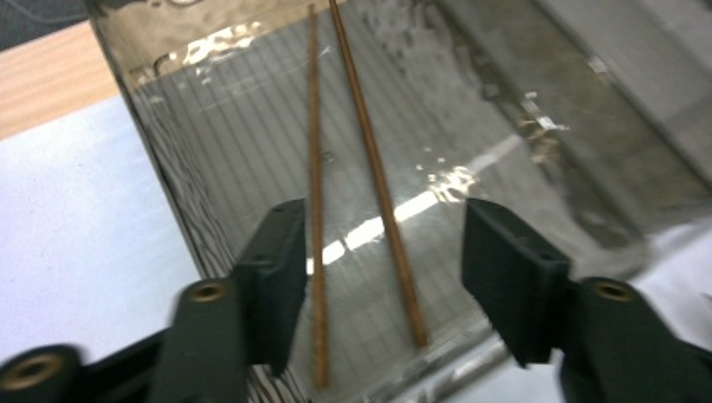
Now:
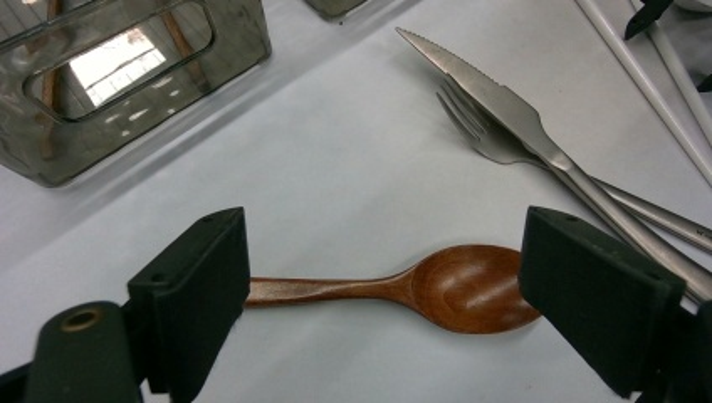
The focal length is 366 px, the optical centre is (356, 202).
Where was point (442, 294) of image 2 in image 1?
out of view
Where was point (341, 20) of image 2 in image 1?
[615, 244]
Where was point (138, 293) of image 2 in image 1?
on the gripper
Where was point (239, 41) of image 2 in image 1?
hidden
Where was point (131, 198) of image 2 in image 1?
out of view
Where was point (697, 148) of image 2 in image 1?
out of view
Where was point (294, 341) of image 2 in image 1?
out of view
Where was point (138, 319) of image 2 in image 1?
on the gripper
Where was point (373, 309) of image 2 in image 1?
out of view
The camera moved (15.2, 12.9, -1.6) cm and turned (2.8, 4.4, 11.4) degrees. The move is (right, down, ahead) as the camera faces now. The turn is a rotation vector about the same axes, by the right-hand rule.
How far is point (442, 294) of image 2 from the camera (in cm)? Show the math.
Match in image 1: out of view, so can't triangulate
Estimated depth ≈ 17.1 cm
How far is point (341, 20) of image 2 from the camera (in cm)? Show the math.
Match in image 1: (615, 244)
Lens distortion: small
With the camera's turn undone = (615, 244) rotated by (-2.8, -4.4, -11.4) degrees = (580, 213)
Disparity in x = 580 − 341 = 239 px
Pixels from centre = 580 − 356 = 224 px
Depth = (focal length × move right − pixels from centre × move ahead) ÷ disparity = (366 × 15.2 − 224 × (-1.6)) ÷ 239 = (5563.2 − (-358.4)) ÷ 239 = 5921.6 ÷ 239 = 24.8 cm
